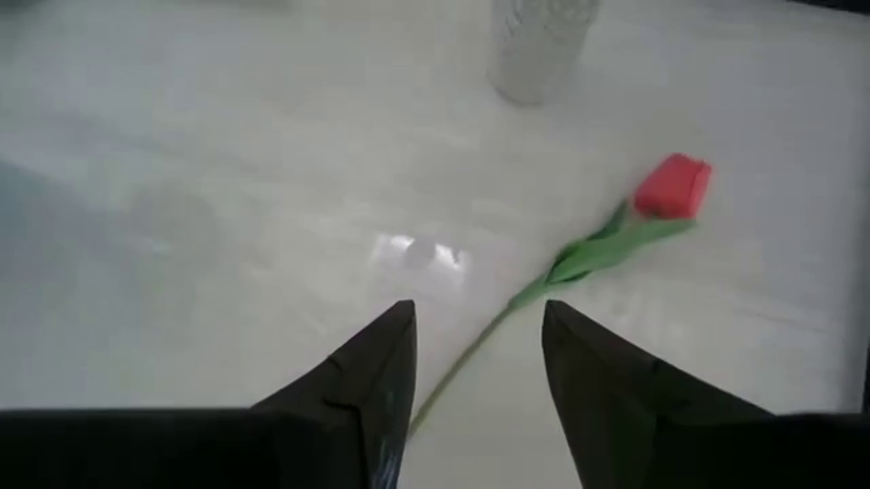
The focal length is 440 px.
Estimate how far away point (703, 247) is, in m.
0.258
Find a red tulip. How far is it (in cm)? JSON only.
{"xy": [669, 196], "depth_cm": 24.4}
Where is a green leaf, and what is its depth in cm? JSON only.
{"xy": [600, 253], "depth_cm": 24.8}
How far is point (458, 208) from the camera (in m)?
0.280
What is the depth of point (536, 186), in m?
0.280
